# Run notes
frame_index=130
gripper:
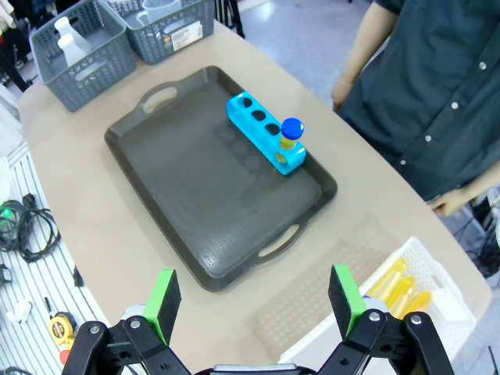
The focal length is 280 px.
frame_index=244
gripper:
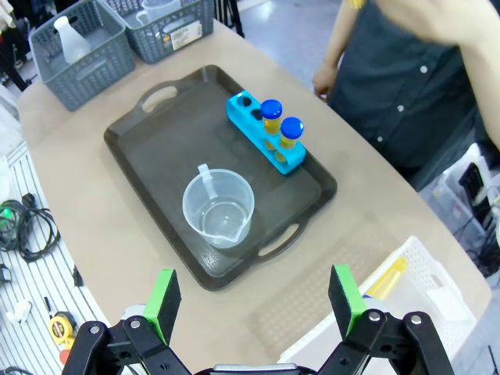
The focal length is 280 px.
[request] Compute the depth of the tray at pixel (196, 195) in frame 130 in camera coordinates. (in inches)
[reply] 19.5 inches
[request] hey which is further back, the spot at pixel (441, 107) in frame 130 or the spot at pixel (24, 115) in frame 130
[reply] The spot at pixel (24, 115) in frame 130
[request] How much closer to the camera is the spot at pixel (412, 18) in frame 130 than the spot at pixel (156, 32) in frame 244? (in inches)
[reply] 5.5 inches
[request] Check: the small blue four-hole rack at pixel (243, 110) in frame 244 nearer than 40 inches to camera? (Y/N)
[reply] Y
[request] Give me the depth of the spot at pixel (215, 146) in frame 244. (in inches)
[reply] 20.9 inches
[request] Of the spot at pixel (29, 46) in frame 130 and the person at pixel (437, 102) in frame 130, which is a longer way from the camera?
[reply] The spot at pixel (29, 46) in frame 130
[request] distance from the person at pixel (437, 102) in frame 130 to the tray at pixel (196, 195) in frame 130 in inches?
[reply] 19.5 inches
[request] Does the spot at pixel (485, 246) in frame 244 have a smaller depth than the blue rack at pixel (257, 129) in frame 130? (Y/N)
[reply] N
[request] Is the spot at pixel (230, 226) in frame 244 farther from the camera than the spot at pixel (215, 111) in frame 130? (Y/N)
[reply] N
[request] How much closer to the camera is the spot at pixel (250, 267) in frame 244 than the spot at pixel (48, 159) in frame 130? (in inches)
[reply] 4.0 inches
